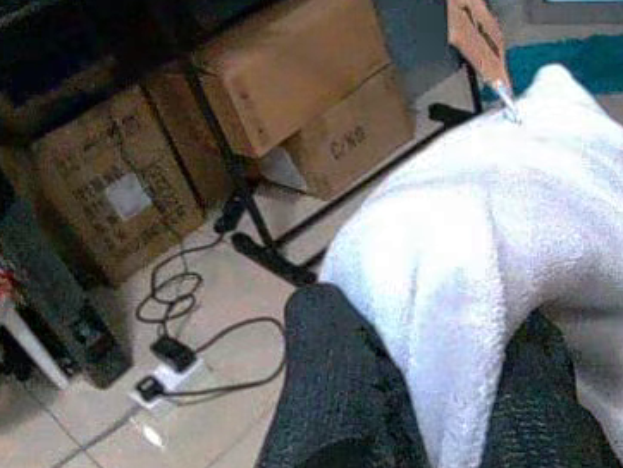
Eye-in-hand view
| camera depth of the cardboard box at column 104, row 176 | 153 cm. |
